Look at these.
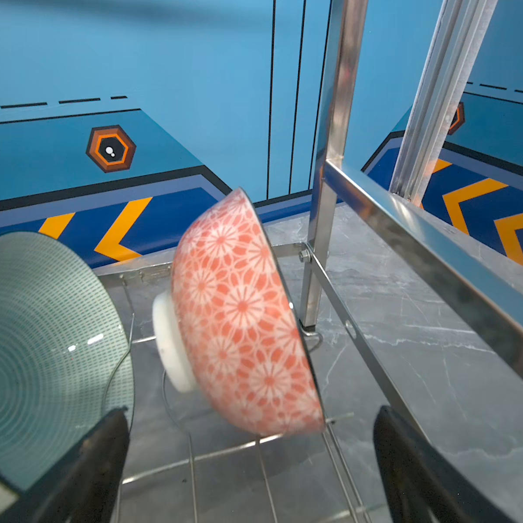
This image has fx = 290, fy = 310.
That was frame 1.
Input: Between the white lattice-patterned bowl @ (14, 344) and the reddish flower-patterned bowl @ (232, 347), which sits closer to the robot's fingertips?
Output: the reddish flower-patterned bowl
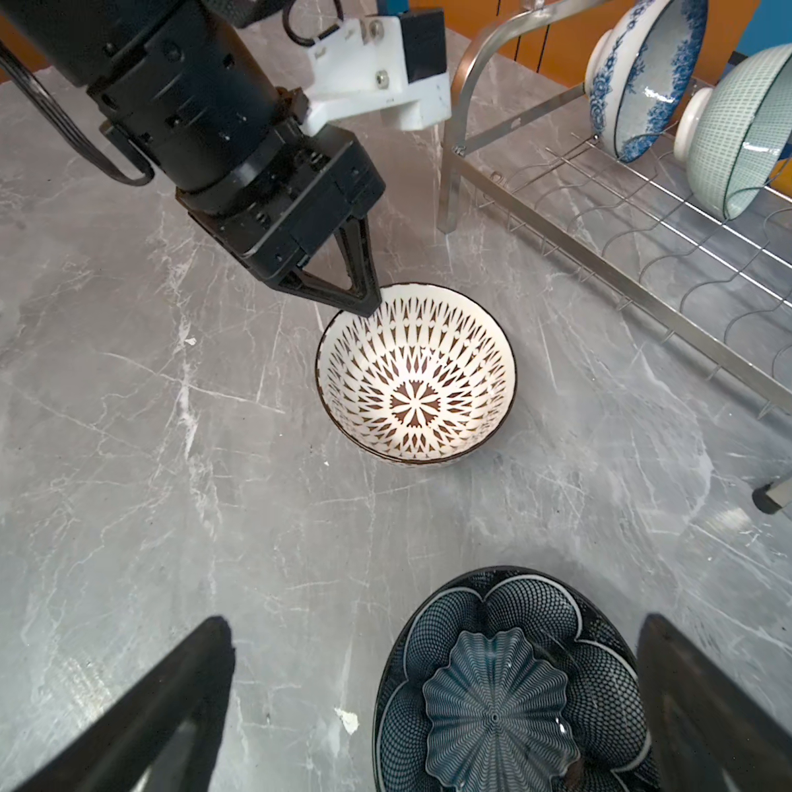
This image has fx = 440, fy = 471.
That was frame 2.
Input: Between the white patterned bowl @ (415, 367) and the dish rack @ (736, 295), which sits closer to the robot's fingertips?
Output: the white patterned bowl
